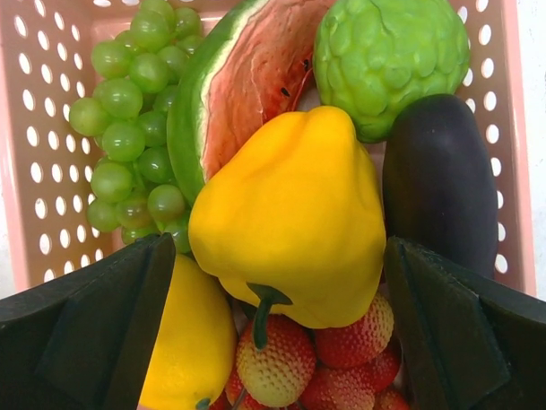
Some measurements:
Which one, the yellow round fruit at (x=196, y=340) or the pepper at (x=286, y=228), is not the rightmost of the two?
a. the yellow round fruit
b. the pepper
a.
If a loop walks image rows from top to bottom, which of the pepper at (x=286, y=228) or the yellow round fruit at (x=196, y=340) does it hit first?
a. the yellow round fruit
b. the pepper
b.
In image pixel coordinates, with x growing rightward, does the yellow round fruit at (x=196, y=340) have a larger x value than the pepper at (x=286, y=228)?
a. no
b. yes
a.
